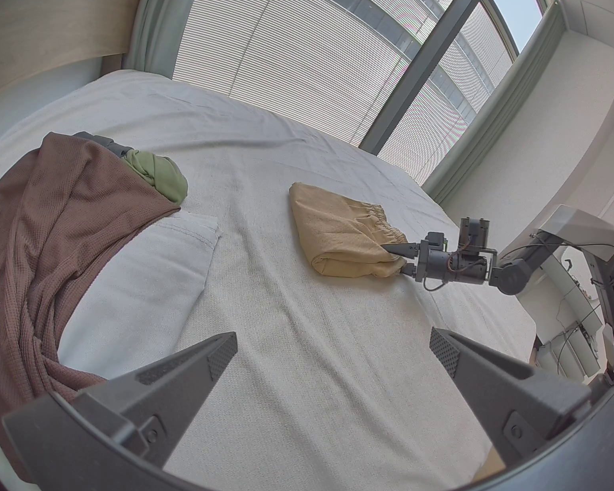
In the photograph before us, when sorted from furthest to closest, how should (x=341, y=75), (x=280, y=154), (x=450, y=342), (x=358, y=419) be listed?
(x=341, y=75)
(x=280, y=154)
(x=358, y=419)
(x=450, y=342)

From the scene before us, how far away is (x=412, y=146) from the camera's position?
1.408 metres

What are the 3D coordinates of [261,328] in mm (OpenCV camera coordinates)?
(-54, 97, 234)

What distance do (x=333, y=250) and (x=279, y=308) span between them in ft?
0.386

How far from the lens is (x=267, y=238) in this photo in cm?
33.6

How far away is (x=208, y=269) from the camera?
0.807 ft

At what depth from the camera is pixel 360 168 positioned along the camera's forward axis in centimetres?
87.7

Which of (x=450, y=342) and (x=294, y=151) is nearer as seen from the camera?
(x=450, y=342)

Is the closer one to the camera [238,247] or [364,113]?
[238,247]

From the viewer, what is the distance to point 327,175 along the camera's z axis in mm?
620

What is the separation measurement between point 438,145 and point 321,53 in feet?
3.975

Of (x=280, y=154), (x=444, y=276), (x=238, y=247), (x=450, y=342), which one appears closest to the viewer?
(x=450, y=342)

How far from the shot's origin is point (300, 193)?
1.394 ft

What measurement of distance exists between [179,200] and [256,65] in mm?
1080

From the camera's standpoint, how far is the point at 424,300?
0.399 metres

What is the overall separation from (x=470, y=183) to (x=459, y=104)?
77.9cm

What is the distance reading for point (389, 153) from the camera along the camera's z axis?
1423 mm

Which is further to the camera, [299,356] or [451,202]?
[451,202]

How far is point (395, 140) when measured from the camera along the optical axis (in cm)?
134.8

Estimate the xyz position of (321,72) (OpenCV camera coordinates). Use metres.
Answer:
(0.064, -1.013, 0.974)

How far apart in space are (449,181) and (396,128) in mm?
783

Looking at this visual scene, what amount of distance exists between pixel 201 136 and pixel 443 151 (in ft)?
6.175

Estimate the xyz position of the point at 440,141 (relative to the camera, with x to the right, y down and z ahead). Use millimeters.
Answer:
(1122, -879, 1400)
